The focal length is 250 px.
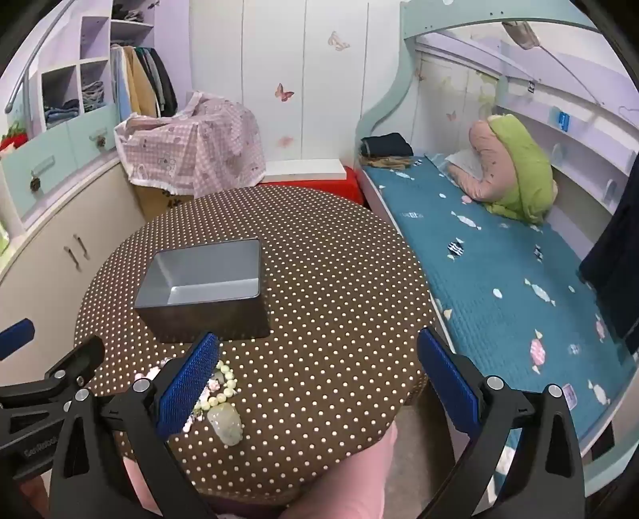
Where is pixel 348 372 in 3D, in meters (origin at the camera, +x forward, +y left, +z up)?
(0.235, -0.035, -0.109)

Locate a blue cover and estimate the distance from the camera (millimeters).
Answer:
[499,272], 753 millimeters

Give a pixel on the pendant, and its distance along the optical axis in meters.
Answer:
(226, 427), 0.177 meters

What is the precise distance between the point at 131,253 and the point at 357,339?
0.428 m

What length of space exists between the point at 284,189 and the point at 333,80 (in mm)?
1308

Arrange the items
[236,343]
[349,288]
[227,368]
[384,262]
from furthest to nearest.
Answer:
[384,262] > [349,288] > [236,343] > [227,368]

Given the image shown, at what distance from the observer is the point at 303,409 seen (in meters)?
0.207

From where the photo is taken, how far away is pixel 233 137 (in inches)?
44.57

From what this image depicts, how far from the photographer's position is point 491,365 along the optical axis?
48.7 cm

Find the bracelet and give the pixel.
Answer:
[224,383]

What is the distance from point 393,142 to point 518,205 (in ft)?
2.866

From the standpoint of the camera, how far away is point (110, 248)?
0.820m

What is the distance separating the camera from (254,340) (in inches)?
10.38

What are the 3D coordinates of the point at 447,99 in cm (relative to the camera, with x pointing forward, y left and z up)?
(132.8, -99.3, 123.8)

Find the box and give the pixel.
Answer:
(204, 288)

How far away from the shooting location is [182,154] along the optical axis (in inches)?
33.47

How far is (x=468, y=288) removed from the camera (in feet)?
2.304

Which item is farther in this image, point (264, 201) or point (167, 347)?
point (264, 201)

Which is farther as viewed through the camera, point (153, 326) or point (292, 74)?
point (292, 74)

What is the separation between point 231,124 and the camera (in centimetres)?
110.2

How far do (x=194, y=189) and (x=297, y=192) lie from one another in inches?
24.94
